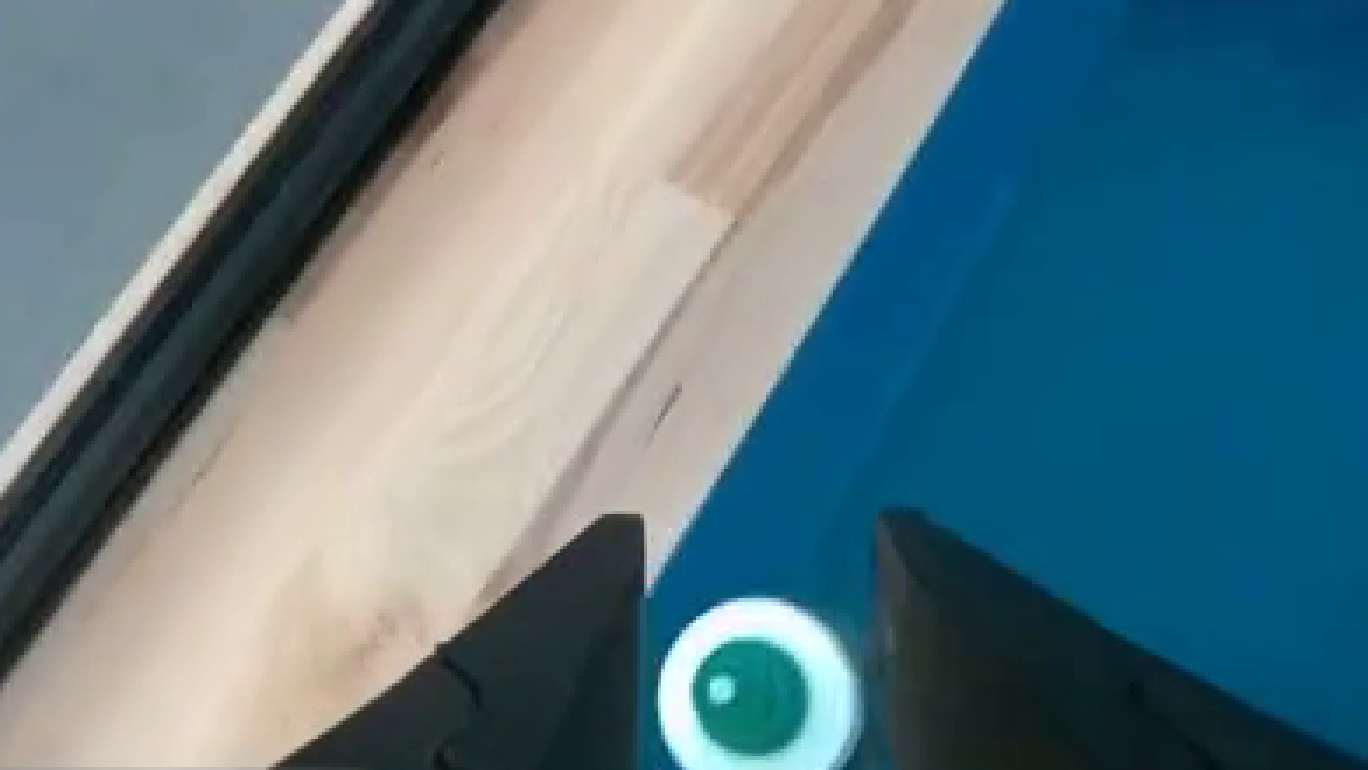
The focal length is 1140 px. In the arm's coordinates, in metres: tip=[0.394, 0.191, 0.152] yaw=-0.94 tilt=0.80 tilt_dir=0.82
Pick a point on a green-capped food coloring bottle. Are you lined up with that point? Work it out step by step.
Green-capped food coloring bottle: at (757, 701)
Going straight down, the gripper lands at: (809, 657)
Gap right in the image ≈ -0.007 m
Gap up in the image ≈ -0.006 m
Image right, in the arm's axes = (cos(yaw), sin(yaw)) = (cos(-0.94), sin(-0.94)) = (0.590, -0.808)
Image up, in the arm's axes = (-sin(yaw), cos(yaw)) = (0.808, 0.590)
Move = gap right × image right + gap up × image up = -0.007 × (0.590, -0.808) + (-0.006) × (0.808, 0.590) = (-0.009, 0.002) m
Target = tip + move = (0.394, 0.191) + (-0.009, 0.002) = (0.385, 0.193) m
Distance to move = √((-0.009)² + 0.002²) = 0.009 m
Lined up (within 0.02 m)? 0.009 < 0.02, so yes
